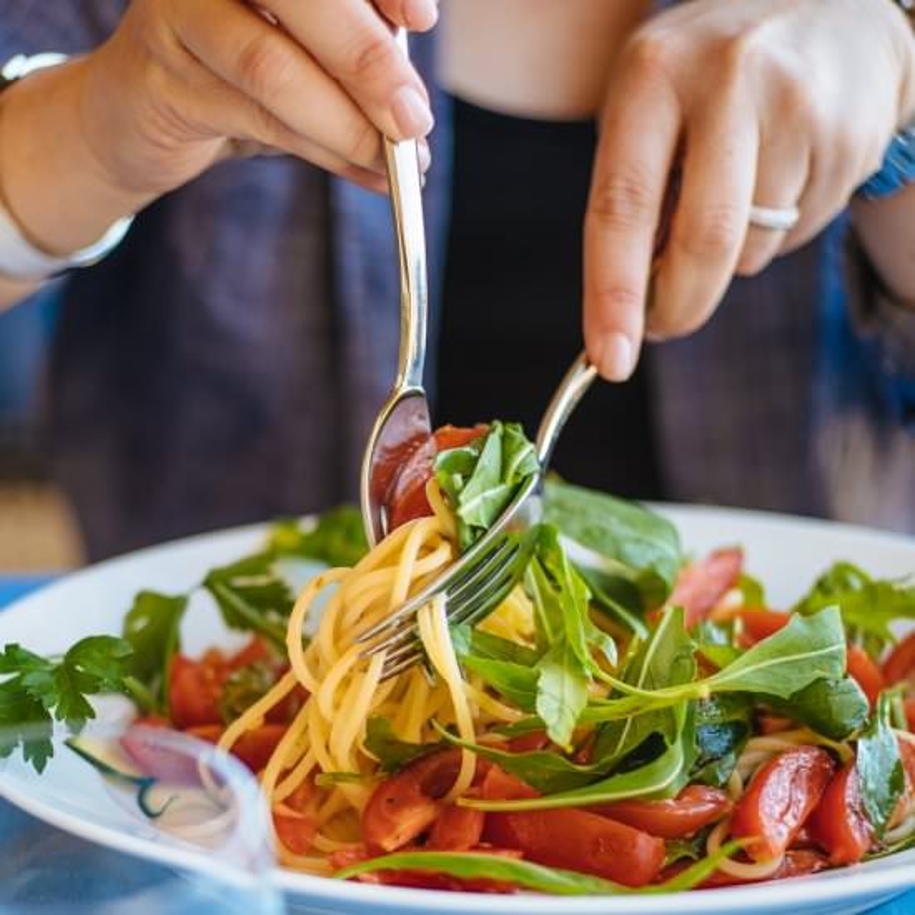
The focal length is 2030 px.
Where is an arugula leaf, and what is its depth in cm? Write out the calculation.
Pixel: (528, 872)
Opposite edges: (338, 872), (737, 849)
Size in pixels = √((737 − 338)² + (872 − 849)²) = 400 px
Actual size ≈ 10.4 cm
Distance from the camera = focal length × actual size / size in pixels = 2030 × 10.4 / 400 = 52.8 cm
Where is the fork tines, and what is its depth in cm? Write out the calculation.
Pixel: (458, 599)
Opposite edges: (363, 656), (531, 541)
Size in pixels = √((531 − 363)² + (656 − 541)²) = 204 px
Actual size ≈ 5.9 cm
Distance from the camera = focal length × actual size / size in pixels = 2030 × 5.9 / 204 = 58.7 cm
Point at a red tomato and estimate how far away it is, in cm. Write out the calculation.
Pixel: (579, 844)
Opposite edges: (486, 822), (662, 862)
Size in pixels = √((662 − 486)² + (862 − 822)²) = 180 px
Actual size ≈ 4.9 cm
Distance from the camera = focal length × actual size / size in pixels = 2030 × 4.9 / 180 = 55.3 cm
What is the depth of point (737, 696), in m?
0.60
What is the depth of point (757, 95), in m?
0.66
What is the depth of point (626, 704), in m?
0.57
